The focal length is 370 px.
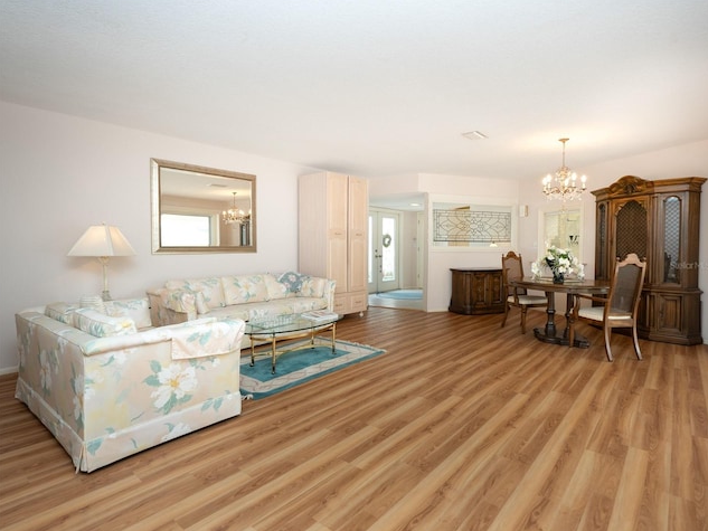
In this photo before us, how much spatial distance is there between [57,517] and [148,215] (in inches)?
131

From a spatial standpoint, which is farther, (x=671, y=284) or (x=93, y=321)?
(x=671, y=284)

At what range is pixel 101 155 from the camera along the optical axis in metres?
3.94

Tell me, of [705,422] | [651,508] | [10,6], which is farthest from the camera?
[705,422]

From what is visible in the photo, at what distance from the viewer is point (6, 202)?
11.2 ft

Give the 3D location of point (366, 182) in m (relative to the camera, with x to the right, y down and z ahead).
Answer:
(0.20, -1.37, 6.19)

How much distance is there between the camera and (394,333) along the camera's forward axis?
5079mm

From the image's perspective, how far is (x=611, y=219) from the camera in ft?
16.9

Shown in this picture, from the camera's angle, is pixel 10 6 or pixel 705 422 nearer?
pixel 10 6

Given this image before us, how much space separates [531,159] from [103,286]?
18.8ft

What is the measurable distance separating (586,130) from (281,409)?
13.9 feet

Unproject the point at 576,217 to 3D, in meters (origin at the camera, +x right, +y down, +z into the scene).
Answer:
(3.78, -0.82, 6.33)

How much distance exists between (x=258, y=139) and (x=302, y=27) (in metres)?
2.48

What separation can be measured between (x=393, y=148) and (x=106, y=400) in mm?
4168

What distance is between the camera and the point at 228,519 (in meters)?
1.63

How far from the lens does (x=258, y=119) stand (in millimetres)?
3829

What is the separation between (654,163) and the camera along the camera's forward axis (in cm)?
506

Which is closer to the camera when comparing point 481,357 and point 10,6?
point 10,6

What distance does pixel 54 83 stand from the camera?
299 cm

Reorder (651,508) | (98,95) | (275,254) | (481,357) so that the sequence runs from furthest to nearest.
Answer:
(275,254) → (481,357) → (98,95) → (651,508)

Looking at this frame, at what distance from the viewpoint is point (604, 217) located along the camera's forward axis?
531cm

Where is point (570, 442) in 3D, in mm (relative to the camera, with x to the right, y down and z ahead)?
(1313, 1068, 2260)

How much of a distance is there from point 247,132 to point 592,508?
4.35 metres
